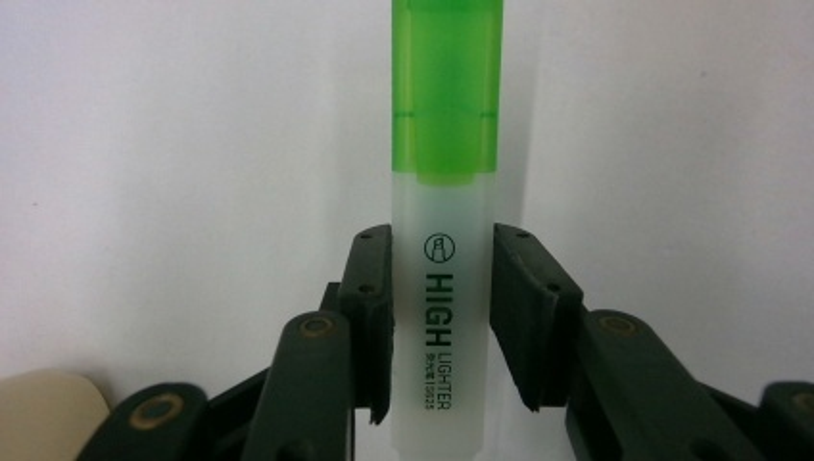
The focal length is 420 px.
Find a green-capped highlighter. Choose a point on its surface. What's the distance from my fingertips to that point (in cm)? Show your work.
Where the fingertips would meet: pixel (442, 258), depth ≈ 11.4 cm
Green-capped highlighter: pixel (444, 29), depth ≈ 7.6 cm
Forward = object depth − fingertip depth = 7.6 − 11.4 = -3.8 cm
Right of the fingertips ≈ -0.3 cm
Down from the fingertips ≈ -4.4 cm
Distance = √(forward² + right² + down²) = √((-3.8)² + (-0.3)² + (-4.4)²) = 5.8 cm
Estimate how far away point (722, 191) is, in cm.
13.1
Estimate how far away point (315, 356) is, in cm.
6.3
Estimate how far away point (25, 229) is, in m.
0.171
